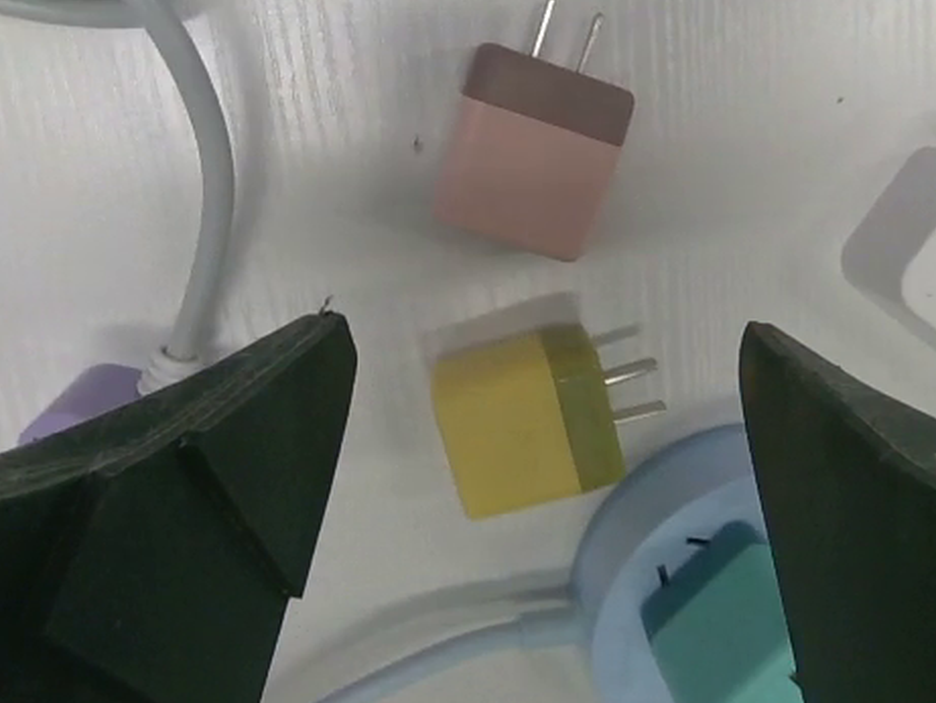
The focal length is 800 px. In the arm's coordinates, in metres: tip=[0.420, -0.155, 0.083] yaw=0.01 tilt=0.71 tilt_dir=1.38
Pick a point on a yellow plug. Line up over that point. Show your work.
Yellow plug: at (526, 415)
Spot straight below the gripper: (511, 252)
Gap right in the image ≈ 0.002 m
Gap up in the image ≈ -0.037 m
Image right, in the arm's axes = (cos(yaw), sin(yaw)) = (cos(0.01), sin(0.01)) = (1.000, 0.010)
Image up, in the arm's axes = (-sin(yaw), cos(yaw)) = (-0.010, 1.000)
Move = gap right · image right + gap up · image up = 0.002 · (1.000, 0.010) + (-0.037) · (-0.010, 1.000) = (0.002, -0.037) m
New position = tip + move = (0.420, -0.155) + (0.002, -0.037) = (0.422, -0.192) m
Length of the move = √(0.002² + (-0.037)²) = 0.037 m
Lined up to begin with (within 0.02 m)? 0.037 ≥ 0.02, so no
